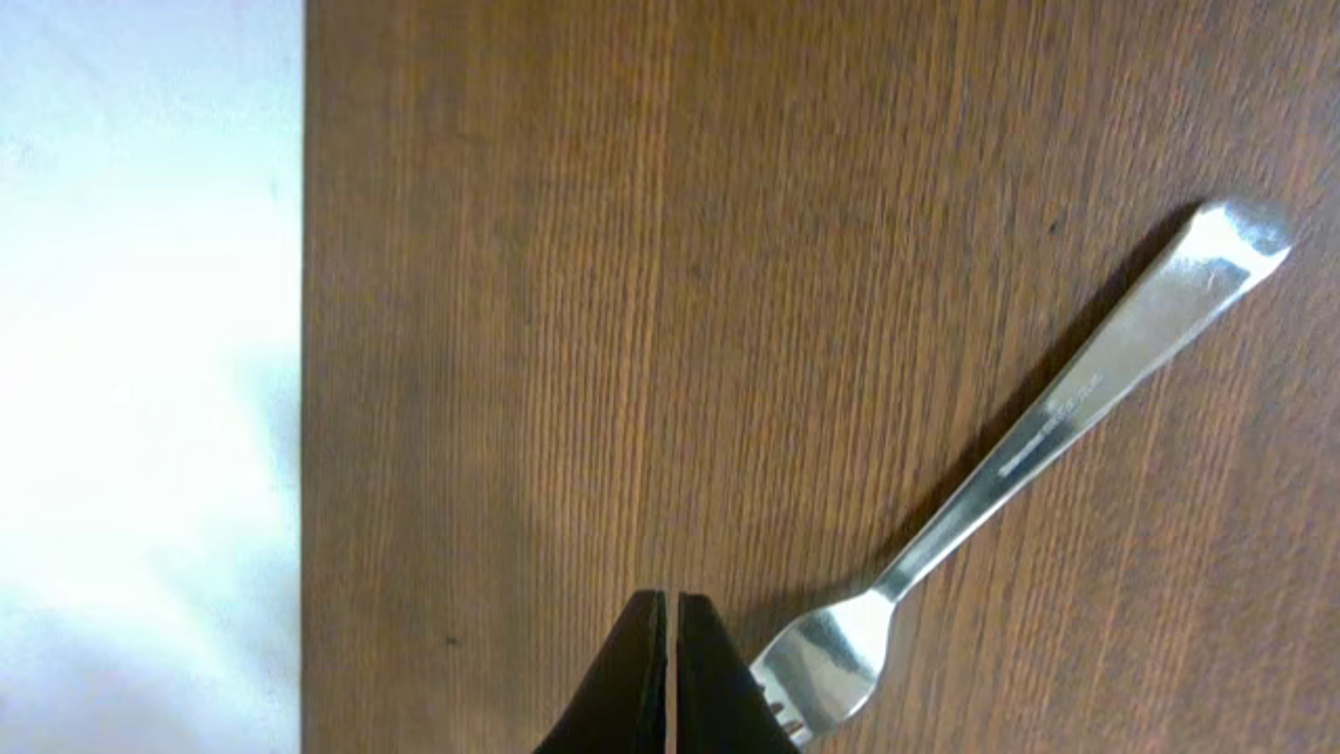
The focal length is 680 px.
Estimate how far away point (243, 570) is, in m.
0.267
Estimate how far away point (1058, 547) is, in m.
0.162
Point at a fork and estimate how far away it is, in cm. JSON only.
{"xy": [817, 669], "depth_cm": 17.7}
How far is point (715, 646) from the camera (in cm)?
7.5
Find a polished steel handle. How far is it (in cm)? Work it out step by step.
Position in the image: (1230, 248)
Endpoints: (883, 592), (1267, 208)
Apparent size = sqrt((1267 - 883)^2 + (592 - 208)^2) = 543 px
Physical size: about 12.0 cm
Depth = focal length * physical size / apparent size = 680 * 12.0 / 543 = 15.0 cm
